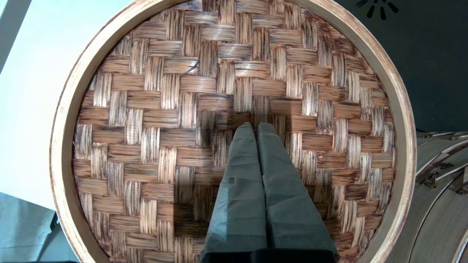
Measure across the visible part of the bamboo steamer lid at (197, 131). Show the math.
Real size ≈ 24.0 cm
Edges: (53, 131), (413, 131)
Size in the image = 413 - 53 = 360 px
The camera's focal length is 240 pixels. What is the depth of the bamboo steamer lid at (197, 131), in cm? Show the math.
Distance from the camera = focal length × real size / size in the image = 240 × 24.0 / 360 = 16.0 cm
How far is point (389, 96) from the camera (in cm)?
17.1
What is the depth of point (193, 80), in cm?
15.6
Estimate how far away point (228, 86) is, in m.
0.158
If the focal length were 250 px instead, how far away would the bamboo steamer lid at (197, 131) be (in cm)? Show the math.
Distance from the camera = focal length × real size / size in the image = 250 × 24.0 / 360 = 16.7 cm
